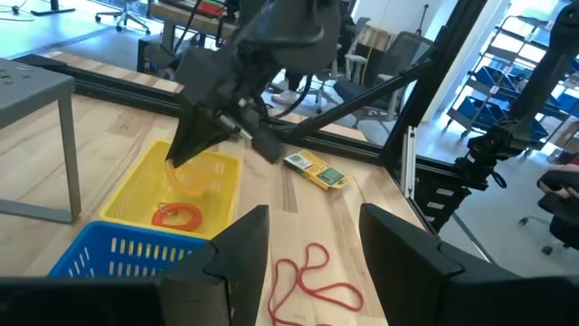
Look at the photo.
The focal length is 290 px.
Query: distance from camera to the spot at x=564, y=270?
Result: 2121 mm
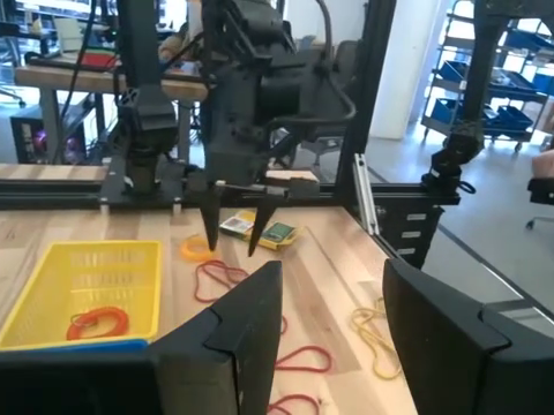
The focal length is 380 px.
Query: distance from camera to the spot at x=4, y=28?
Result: 3550 mm
